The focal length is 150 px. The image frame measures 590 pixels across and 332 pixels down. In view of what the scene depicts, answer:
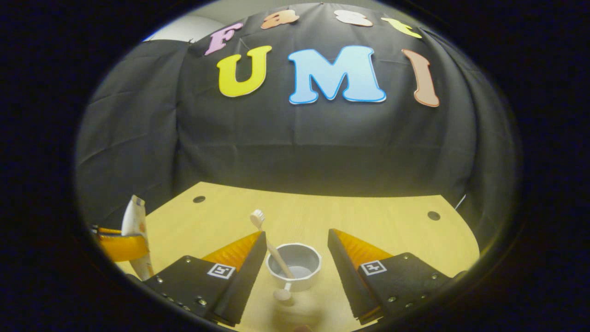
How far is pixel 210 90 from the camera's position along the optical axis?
0.59 m

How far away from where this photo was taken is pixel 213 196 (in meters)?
0.50

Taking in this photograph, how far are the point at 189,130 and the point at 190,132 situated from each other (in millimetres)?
14

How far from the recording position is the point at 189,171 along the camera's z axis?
767 mm

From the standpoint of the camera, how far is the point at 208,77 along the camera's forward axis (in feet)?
1.85

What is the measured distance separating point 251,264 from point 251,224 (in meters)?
0.29

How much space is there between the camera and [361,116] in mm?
446

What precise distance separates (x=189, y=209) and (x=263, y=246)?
43.5 centimetres

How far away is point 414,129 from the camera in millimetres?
385

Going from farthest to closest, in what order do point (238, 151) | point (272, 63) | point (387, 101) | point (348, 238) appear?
point (238, 151)
point (272, 63)
point (387, 101)
point (348, 238)

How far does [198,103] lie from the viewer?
0.63 meters

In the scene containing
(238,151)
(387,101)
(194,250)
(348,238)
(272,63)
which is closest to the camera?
(348,238)

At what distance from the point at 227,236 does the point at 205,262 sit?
284 mm

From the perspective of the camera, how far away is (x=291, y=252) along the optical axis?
0.19 meters

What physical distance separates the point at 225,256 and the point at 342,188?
1.725ft

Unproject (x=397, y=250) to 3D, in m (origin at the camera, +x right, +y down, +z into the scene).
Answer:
(0.222, 0.198, 0.219)

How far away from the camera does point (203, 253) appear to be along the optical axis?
23.3cm

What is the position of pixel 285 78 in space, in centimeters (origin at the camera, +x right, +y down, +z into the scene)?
(-4.0, -42.3, 49.1)

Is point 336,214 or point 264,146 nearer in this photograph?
point 336,214

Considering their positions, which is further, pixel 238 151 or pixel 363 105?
pixel 238 151

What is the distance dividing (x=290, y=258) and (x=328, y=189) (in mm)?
408

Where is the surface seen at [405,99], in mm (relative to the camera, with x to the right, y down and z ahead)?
(389, -283, 356)

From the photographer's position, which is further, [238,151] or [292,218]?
[238,151]
